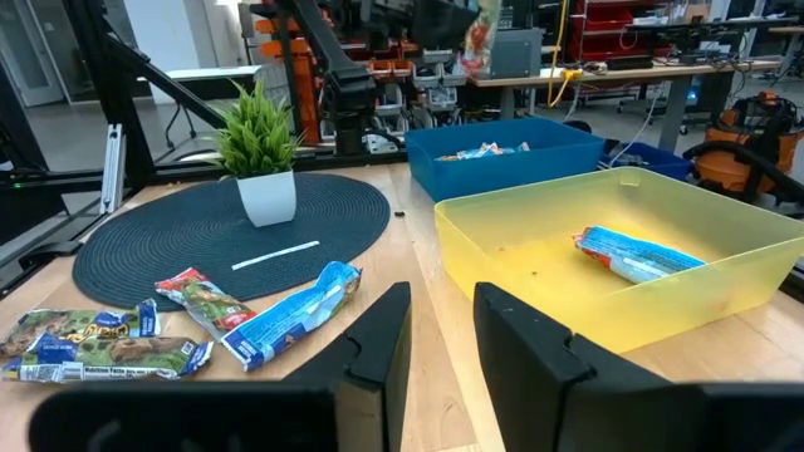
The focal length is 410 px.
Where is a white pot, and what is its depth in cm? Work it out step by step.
Position in the image: (266, 190)
Edges: (242, 204), (295, 195)
Size in pixels = sqrt((295 - 242)**2 + (204 - 195)**2) = 54 px
Physical size ~ 6.3 cm
Depth = focal length * physical size / size in pixels = 410 * 6.3 / 54 = 47.8 cm
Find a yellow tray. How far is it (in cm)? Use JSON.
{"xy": [506, 227], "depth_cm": 42.9}
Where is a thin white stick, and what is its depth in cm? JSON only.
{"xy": [310, 244], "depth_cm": 46.1}
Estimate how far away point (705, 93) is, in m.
3.416
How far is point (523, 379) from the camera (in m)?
0.074
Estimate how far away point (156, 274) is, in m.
0.417
